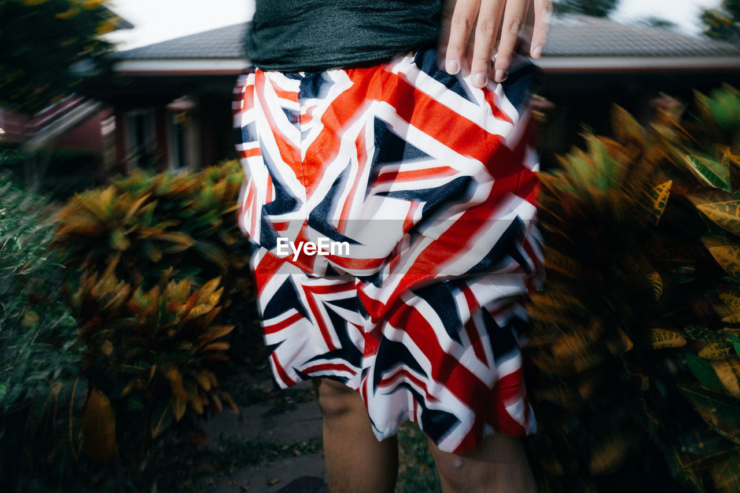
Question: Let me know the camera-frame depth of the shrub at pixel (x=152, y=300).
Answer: approximately 1.547m

